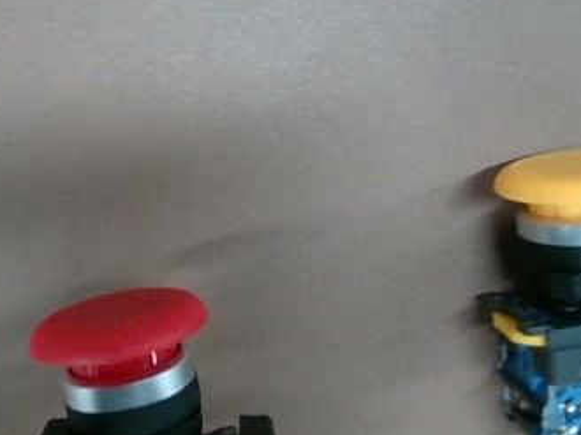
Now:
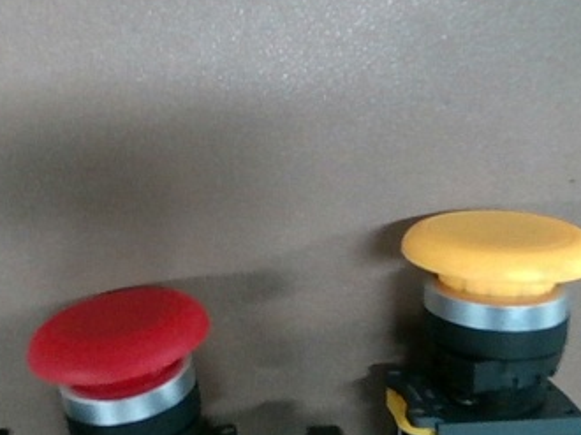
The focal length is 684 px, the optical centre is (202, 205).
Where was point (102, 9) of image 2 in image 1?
[219, 19]
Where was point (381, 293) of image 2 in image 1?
[481, 231]
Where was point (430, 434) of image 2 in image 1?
[541, 340]
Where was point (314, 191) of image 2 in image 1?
[411, 152]
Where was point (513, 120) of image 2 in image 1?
[573, 72]
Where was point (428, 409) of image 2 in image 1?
[536, 320]
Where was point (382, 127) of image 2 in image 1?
[463, 91]
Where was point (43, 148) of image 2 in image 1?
[179, 142]
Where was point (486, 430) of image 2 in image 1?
out of view
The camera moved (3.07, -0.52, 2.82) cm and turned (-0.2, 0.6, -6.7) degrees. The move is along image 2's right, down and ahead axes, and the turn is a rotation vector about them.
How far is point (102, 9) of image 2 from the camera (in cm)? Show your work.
Match in image 1: (219, 19)
Lens distortion: small
Without the rotation = (219, 19) rotated by (0.2, -0.6, 6.7) degrees = (234, 19)
Shift in x = 234 - 102 = 132 px
Pixels from centre = 234 - 202 = 32 px
Depth = (focal length × move right - pixels from centre × move ahead) / shift = (684 × 3.07 - 32 × 2.82) / 132 = (2099.88 - 90.24) / 132 = 2009.64 / 132 = 15.2 cm
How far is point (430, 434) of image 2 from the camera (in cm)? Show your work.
Match in image 1: (541, 340)
Lens distortion: small
Without the rotation = (541, 340) rotated by (0.2, -0.6, 6.7) degrees = (514, 375)
Shift in x = 514 - 430 = 84 px
Pixels from centre = 514 - 202 = 312 px
Depth = (focal length × move right - pixels from centre × move ahead) / shift = (684 × 3.07 - 312 × 2.82) / 84 = (2099.88 - 879.84) / 84 = 1220.04 / 84 = 14.5 cm
